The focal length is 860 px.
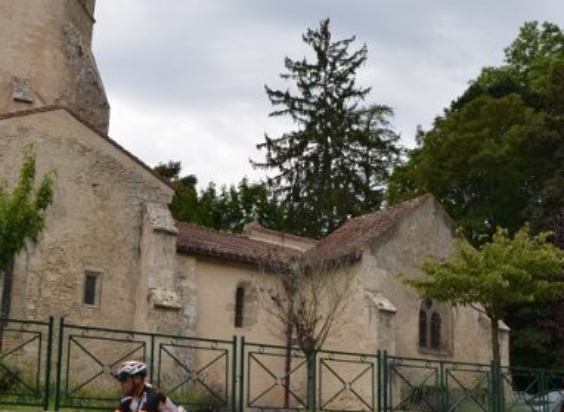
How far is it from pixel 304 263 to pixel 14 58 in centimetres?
1093

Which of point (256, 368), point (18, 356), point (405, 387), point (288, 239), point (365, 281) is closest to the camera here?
point (18, 356)

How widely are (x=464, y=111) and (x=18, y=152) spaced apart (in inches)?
944

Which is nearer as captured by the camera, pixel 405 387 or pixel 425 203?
pixel 405 387

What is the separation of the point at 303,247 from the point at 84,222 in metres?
11.4

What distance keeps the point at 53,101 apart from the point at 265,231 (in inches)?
420

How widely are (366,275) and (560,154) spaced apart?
1377 centimetres

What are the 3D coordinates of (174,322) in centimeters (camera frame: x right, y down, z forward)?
(-271, 296, 2170)

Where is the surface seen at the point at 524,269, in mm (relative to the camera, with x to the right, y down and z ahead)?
(5504, 1441, 19285)

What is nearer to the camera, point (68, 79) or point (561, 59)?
point (68, 79)

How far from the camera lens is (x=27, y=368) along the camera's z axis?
11.3 metres

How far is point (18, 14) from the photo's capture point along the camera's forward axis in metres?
26.6

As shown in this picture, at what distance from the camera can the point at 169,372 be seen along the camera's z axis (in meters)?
13.8

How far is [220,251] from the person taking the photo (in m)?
24.3

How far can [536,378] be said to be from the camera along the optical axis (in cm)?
1552

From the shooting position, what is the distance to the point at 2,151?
21350mm

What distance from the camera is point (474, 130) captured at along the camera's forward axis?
127ft

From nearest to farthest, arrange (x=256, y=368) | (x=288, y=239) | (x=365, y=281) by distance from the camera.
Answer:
1. (x=256, y=368)
2. (x=365, y=281)
3. (x=288, y=239)

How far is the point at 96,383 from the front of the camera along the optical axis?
12.0 metres

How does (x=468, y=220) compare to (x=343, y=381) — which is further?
(x=468, y=220)

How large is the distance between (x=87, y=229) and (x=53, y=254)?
3.73 feet

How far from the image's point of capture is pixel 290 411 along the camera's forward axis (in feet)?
41.3

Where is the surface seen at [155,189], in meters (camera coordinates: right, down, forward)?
(-3.48, -0.44, 23.64)
